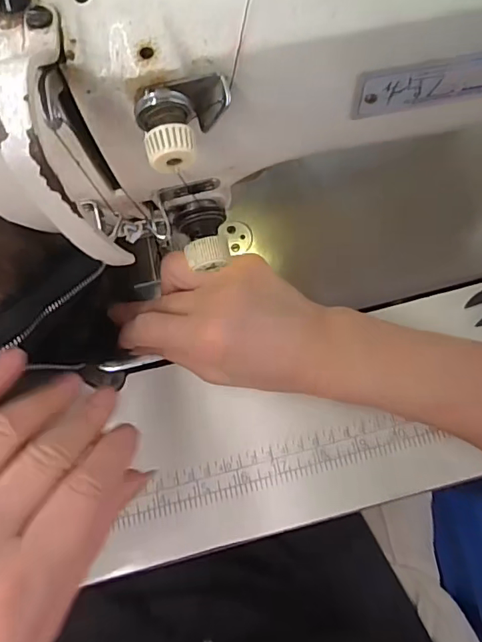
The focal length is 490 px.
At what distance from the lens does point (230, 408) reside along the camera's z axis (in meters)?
0.335

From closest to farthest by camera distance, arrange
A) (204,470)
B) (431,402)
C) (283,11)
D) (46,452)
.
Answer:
1. (283,11)
2. (46,452)
3. (431,402)
4. (204,470)

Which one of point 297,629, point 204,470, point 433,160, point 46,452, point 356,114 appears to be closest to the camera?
point 356,114

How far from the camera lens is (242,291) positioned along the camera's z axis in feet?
0.927

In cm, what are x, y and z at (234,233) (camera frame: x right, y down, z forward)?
(-0.5, -6.6, 35.3)

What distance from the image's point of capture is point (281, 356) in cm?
28.9

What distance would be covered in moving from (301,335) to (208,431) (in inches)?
3.61

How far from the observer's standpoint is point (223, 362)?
290 mm

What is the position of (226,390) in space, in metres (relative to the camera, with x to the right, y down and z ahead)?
(-0.009, 0.043, 0.337)

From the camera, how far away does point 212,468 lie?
0.330 metres

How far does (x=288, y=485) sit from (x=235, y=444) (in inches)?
1.61

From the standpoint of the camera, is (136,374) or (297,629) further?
(297,629)

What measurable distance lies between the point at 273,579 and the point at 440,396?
0.280 metres

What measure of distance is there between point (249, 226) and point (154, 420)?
5.83 inches

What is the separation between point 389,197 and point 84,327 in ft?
0.912

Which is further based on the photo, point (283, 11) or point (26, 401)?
point (26, 401)

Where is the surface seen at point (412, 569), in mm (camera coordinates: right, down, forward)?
(151, 212, 469)

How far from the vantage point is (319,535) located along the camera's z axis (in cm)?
48.3

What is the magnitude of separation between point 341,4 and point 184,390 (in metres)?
0.256

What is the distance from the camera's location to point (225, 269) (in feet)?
0.951

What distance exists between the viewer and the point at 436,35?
14.2 centimetres

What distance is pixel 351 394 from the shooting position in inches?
11.37

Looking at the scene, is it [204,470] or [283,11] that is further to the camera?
[204,470]
